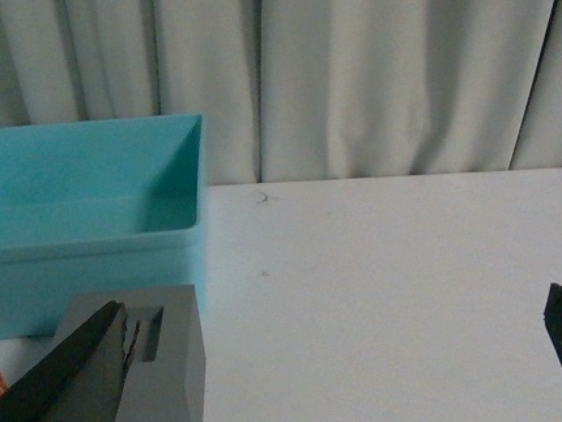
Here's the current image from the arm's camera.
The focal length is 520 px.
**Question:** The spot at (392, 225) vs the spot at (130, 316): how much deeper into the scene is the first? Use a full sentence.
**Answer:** Depth-wise, the spot at (392, 225) exceeds the spot at (130, 316) by 21.2 cm.

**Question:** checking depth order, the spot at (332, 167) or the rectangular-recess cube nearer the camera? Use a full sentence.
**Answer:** In the comparison between the spot at (332, 167) and the rectangular-recess cube, the closer to the camera is the rectangular-recess cube.

